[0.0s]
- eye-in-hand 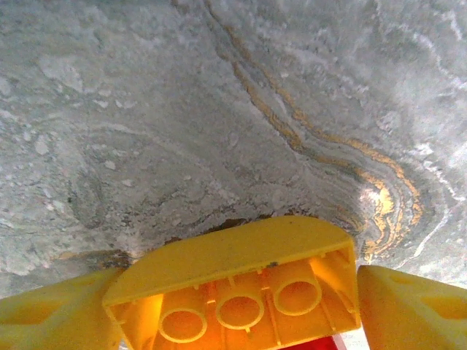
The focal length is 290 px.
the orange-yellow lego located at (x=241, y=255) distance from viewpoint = 7.5 centimetres
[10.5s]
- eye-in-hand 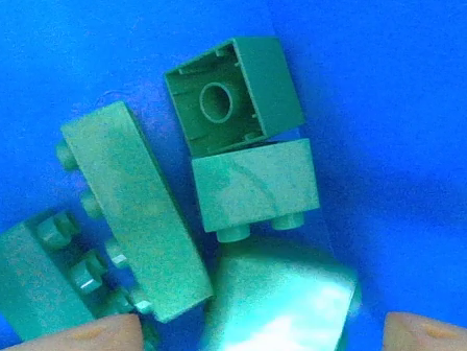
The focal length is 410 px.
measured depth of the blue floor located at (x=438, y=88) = 7.7 centimetres
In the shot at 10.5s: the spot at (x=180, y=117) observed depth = 13.8 centimetres
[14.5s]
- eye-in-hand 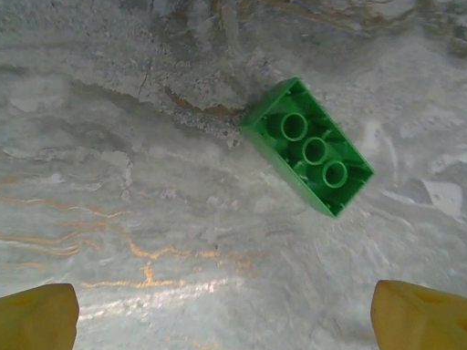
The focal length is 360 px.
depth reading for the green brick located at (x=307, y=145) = 17.8 centimetres
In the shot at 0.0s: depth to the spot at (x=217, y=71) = 7.4 centimetres
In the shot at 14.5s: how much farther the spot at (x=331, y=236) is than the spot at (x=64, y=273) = 4.3 centimetres
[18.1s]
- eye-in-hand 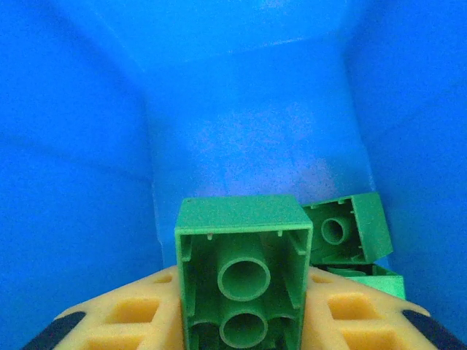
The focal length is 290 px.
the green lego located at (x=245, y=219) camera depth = 7.1 centimetres
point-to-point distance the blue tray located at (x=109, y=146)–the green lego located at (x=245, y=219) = 9.2 centimetres
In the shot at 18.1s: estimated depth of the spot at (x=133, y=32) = 14.8 centimetres
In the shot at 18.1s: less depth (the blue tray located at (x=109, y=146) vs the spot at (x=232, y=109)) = The blue tray located at (x=109, y=146)
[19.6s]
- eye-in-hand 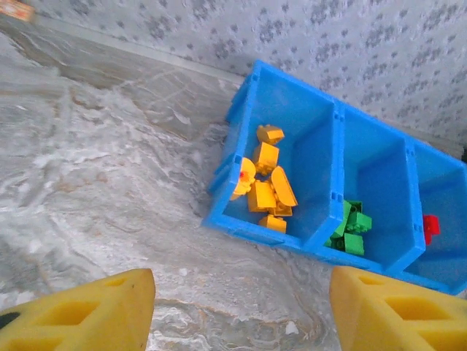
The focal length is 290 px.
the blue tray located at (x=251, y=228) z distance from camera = 38.3 centimetres
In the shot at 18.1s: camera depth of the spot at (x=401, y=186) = 13.1 centimetres
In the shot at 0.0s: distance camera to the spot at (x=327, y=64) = 7.5 centimetres
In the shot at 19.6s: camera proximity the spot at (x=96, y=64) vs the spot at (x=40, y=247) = The spot at (x=40, y=247)
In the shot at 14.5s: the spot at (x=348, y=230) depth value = 20.8 centimetres
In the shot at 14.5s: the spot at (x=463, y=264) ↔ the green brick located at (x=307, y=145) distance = 14.8 centimetres
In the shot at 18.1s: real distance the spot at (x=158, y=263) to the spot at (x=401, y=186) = 13.3 centimetres
